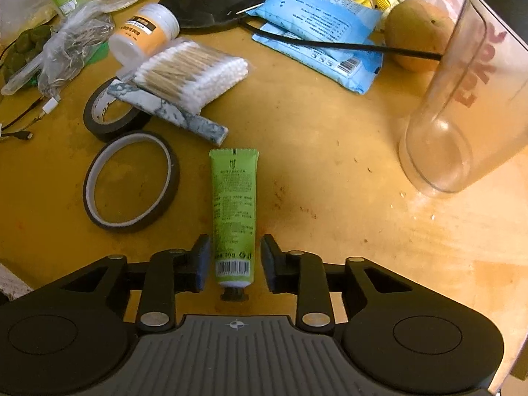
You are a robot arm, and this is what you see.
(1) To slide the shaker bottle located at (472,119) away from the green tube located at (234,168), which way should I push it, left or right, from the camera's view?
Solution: right
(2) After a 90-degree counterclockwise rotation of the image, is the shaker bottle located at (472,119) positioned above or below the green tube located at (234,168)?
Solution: above
